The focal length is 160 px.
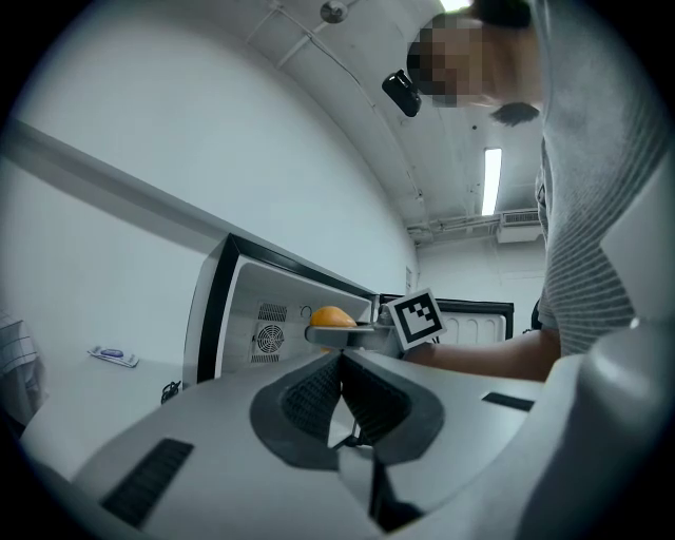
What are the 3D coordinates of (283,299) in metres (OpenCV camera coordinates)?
(-0.172, 0.093, 0.471)

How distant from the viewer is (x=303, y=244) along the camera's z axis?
1.027 meters

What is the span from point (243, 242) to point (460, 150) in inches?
100.57

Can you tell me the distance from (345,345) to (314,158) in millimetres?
1406

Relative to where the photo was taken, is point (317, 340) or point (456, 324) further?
point (456, 324)

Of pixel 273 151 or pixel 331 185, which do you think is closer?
pixel 273 151

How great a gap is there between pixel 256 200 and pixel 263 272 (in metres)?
0.750

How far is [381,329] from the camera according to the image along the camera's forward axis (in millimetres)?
208

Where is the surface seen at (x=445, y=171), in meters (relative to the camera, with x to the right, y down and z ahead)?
(1.497, -1.373, 1.787)

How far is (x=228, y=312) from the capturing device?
0.583 feet

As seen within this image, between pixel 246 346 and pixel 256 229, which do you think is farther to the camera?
pixel 256 229

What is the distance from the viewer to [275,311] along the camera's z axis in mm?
448

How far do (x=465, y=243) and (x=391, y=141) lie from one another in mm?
2609

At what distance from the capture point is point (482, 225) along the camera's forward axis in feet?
7.713

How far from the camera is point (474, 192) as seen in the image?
6.339 feet

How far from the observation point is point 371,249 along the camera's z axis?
1724 mm

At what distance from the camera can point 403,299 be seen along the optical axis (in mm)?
204

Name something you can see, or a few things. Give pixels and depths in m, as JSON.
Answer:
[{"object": "fruit", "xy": [331, 315], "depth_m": 0.250}]
